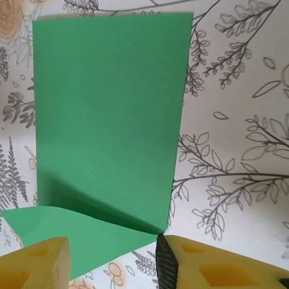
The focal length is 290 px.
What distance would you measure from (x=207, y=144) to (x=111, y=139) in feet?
0.16

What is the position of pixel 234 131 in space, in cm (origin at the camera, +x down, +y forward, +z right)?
(-0.5, 10.9, 3.3)

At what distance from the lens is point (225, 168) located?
0.372 ft

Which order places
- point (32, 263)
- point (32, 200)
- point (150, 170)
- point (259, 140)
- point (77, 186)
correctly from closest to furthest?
point (32, 263) < point (259, 140) < point (150, 170) < point (77, 186) < point (32, 200)

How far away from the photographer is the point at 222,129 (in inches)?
4.37

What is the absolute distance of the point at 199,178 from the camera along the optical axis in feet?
0.40

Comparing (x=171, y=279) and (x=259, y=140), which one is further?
(x=259, y=140)

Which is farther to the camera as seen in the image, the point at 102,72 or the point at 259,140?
the point at 102,72

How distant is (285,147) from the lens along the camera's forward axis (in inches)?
3.95

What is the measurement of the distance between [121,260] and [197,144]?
81 millimetres

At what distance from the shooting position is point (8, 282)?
0.222 feet

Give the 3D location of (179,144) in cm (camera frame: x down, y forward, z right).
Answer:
(0.0, 12.2, 1.5)

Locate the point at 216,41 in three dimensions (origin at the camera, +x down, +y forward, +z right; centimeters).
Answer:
(-3.7, 10.6, 2.6)

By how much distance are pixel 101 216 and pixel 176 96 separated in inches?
3.11

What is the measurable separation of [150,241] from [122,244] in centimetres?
1.9

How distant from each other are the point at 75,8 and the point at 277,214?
12.9cm

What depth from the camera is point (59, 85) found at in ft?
0.52

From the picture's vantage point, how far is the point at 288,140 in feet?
0.33

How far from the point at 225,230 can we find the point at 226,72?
62 mm

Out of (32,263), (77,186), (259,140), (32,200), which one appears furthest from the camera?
(32,200)

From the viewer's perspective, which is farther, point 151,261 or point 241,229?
point 151,261

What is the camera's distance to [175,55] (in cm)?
11.6

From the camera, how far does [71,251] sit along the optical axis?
0.18 m
